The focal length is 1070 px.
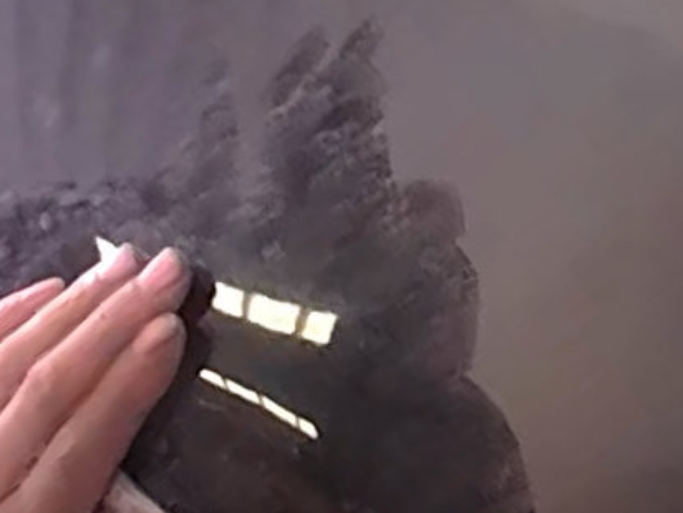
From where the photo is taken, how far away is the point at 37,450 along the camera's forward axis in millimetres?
297

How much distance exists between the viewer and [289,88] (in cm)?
31.5

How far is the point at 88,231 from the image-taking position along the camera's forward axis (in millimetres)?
329

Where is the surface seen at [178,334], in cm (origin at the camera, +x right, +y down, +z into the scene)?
(-4.5, 2.1, 29.0)

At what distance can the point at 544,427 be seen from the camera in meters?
0.262

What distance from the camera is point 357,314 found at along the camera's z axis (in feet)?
0.927

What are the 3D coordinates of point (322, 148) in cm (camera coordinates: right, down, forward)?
(-0.6, -3.0, 30.4)

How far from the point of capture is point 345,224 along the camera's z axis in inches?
11.57

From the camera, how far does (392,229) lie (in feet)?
0.945

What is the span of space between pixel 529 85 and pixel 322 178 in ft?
0.197

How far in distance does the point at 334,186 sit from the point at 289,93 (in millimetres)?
35

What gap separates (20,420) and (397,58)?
14.8 centimetres

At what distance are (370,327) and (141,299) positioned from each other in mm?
65

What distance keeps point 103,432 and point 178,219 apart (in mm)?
66

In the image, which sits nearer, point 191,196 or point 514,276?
point 514,276

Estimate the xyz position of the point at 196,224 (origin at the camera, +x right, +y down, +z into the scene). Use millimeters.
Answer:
(-42, -9, 310)

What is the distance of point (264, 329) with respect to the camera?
28.9 cm

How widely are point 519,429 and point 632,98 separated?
0.083m

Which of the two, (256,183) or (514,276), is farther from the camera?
(256,183)

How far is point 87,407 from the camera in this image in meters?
0.292

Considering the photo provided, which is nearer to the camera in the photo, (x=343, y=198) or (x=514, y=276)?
(x=514, y=276)
